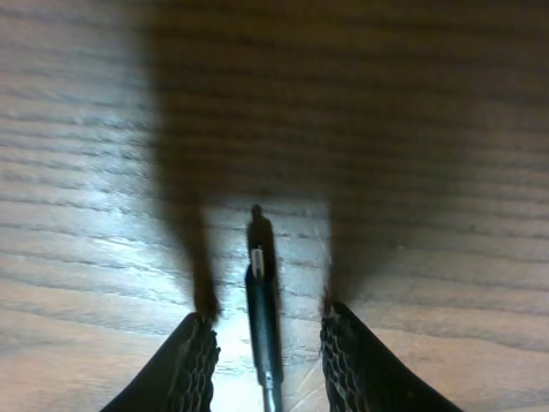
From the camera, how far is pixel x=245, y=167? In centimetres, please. 7.6 centimeters
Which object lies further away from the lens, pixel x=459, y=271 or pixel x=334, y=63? pixel x=459, y=271
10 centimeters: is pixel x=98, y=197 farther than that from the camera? no
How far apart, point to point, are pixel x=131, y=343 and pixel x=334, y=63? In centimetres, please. 8.6 centimeters
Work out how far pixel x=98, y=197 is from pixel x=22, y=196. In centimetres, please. 1.6 centimeters
